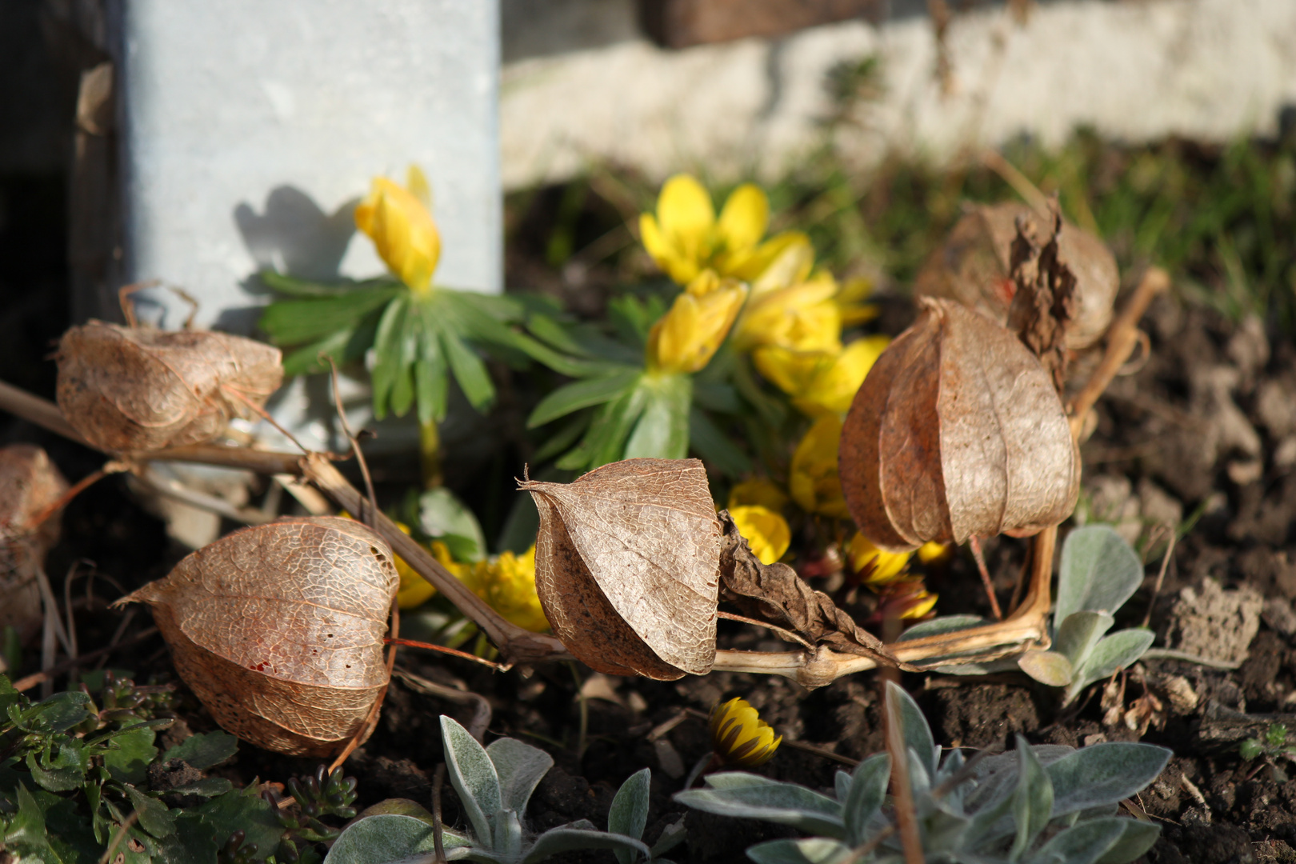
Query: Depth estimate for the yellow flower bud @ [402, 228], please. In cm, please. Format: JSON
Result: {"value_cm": 30.4}
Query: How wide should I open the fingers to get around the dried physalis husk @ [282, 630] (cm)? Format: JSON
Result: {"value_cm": 4.1}
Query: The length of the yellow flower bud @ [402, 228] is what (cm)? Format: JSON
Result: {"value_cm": 2.5}
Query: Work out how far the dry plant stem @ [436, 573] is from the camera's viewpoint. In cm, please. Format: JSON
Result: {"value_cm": 26.8}
